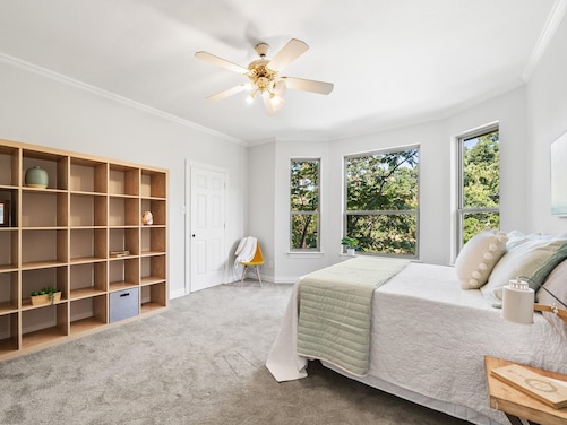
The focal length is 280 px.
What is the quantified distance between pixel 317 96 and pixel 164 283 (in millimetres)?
2987

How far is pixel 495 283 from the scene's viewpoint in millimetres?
1728

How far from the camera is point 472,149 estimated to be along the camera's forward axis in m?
3.78

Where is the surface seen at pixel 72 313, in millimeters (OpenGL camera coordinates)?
(-2300, -1100, -2797)

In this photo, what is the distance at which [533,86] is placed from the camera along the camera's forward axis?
280 cm

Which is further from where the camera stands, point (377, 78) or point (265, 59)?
point (377, 78)

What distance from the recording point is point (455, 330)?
62.8 inches

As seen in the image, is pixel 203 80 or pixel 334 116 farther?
pixel 334 116

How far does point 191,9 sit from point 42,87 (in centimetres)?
192

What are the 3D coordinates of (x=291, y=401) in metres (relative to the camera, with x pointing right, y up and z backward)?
(0.04, -1.21, -1.77)

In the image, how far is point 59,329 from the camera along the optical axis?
8.42 ft

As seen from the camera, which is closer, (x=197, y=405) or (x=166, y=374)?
(x=197, y=405)

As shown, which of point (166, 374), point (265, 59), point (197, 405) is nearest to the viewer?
point (197, 405)

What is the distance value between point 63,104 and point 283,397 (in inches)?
136

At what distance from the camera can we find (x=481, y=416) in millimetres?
1556

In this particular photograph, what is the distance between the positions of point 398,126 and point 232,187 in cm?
290

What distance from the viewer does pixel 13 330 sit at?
2.32m

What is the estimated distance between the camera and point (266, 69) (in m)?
2.30

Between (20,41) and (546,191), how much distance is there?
4.53 metres

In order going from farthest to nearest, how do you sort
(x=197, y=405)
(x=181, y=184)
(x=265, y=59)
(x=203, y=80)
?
(x=181, y=184) > (x=203, y=80) > (x=265, y=59) > (x=197, y=405)

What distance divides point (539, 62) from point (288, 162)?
327 cm

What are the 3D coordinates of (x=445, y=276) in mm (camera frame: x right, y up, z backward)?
(1328, -533, -2440)

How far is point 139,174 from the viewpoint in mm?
3111
